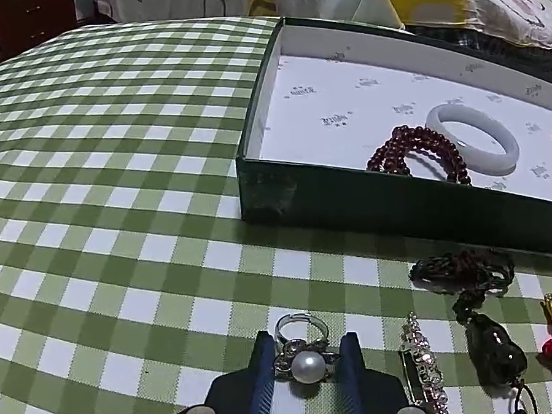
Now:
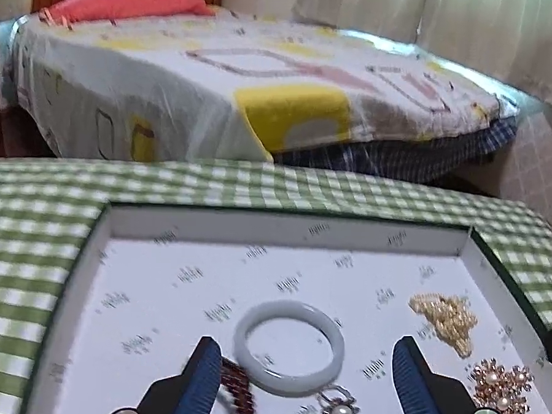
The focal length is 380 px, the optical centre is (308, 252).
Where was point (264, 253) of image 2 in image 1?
[428, 80]
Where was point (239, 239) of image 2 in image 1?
[405, 65]
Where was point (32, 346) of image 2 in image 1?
[220, 119]
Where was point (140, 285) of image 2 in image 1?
[324, 84]
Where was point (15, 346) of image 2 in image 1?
[196, 121]
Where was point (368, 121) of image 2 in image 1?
[480, 16]
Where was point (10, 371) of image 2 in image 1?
[192, 139]
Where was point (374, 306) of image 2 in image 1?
[526, 132]
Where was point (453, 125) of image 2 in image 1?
[547, 40]
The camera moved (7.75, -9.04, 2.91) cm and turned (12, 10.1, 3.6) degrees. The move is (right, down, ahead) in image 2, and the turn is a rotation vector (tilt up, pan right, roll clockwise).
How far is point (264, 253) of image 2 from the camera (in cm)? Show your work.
In image 1: (428, 80)
Lens distortion: too large to triangulate
Depth by eye ~ 30.5 cm
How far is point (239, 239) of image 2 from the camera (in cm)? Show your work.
In image 1: (405, 65)
Lens distortion: too large to triangulate
Depth by eye ~ 30.7 cm
